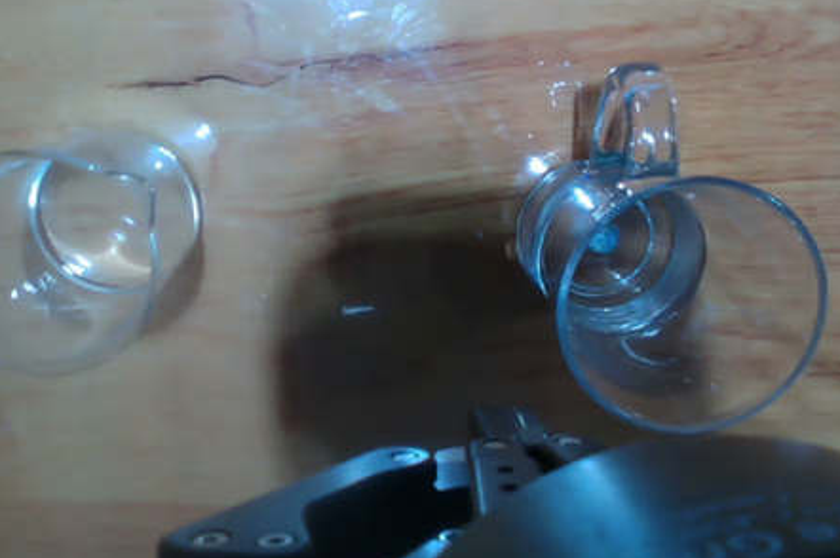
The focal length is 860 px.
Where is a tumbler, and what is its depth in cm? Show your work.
Pixel: (63, 255)
Edge pixels: (40, 149), (89, 365)
Apparent size = sqrt((89 - 40)**2 + (365 - 149)**2) = 221 px
Physical size ~ 11.1 cm
Depth = focal length * physical size / apparent size = 860 * 11.1 / 221 = 43.2 cm
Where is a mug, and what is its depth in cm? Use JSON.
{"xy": [671, 295], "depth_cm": 39.8}
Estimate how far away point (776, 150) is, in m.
0.415
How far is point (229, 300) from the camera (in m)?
0.428
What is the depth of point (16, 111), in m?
0.408
